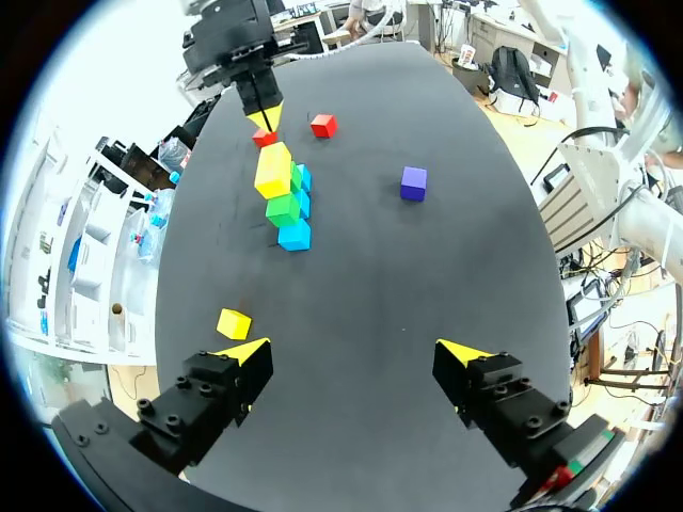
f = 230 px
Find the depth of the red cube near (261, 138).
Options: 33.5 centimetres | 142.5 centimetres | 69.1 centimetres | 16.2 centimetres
33.5 centimetres
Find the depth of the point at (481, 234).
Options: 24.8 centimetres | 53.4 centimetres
24.8 centimetres
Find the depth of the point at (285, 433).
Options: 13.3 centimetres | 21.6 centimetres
21.6 centimetres
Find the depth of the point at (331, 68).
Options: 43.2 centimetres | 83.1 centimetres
43.2 centimetres
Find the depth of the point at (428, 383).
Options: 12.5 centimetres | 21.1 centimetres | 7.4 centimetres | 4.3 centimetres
21.1 centimetres
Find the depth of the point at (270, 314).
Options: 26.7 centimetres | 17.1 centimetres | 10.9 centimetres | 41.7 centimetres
26.7 centimetres
